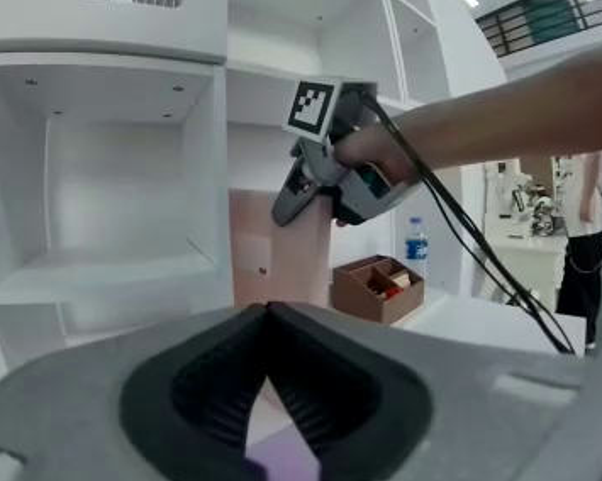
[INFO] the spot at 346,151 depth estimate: 235 mm
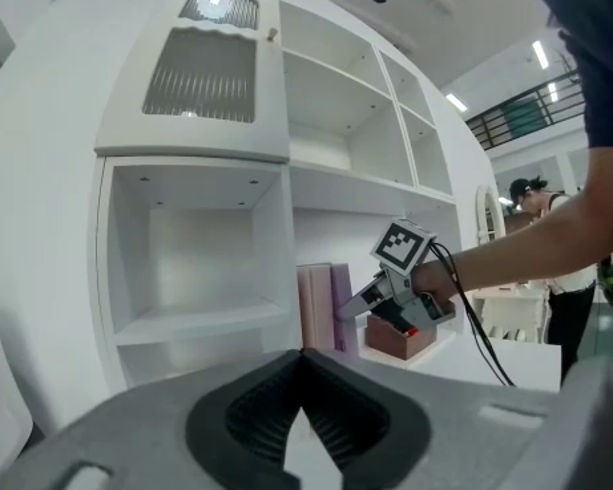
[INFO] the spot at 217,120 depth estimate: 266 mm
